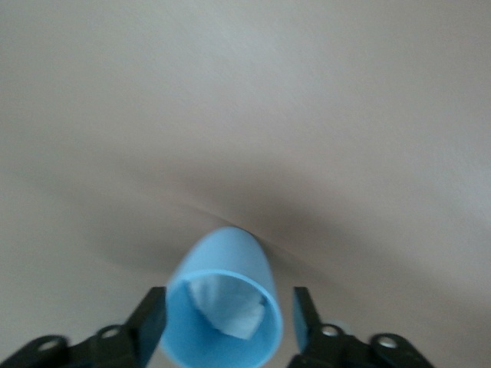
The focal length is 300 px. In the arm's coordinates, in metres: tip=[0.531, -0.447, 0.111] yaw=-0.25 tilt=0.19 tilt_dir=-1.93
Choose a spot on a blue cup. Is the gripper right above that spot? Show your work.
Blue cup: pixel (229, 254)
Going straight down, the gripper lands at: (234, 254)
Offset right in the picture ≈ -0.004 m
Offset up in the picture ≈ 0.004 m
Picture right, in the arm's axes = (cos(yaw), sin(yaw)) = (cos(-0.25), sin(-0.25)) = (0.969, -0.247)
Picture up, in the arm's axes = (-sin(yaw), cos(yaw)) = (0.247, 0.969)
Move = offset right × picture right + offset up × picture up = -0.004 × (0.969, -0.247) + 0.004 × (0.247, 0.969) = (-0.003, 0.005) m
Target = tip + move = (0.531, -0.447) + (-0.003, 0.005) = (0.528, -0.442) m
Length of the move = √((-0.003)² + 0.005²) = 0.006 m
Lined up (within 0.02 m)? 0.006 < 0.02, so yes
